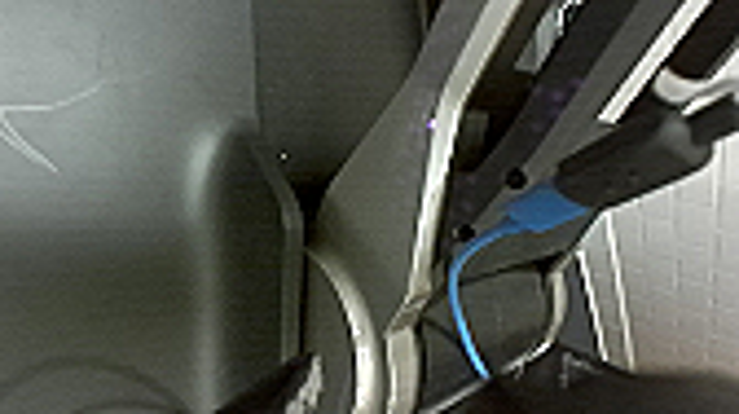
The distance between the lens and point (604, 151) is 3.4 inches.
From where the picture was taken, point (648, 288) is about 52.7 inches away.
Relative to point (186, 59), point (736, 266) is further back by 33.9 inches.
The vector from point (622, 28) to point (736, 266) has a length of 52.3 inches.
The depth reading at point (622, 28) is 4.9 inches.
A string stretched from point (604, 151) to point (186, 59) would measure 7.6 inches.
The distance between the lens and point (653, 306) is 54.3 inches.
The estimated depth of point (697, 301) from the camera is 48.7 inches.
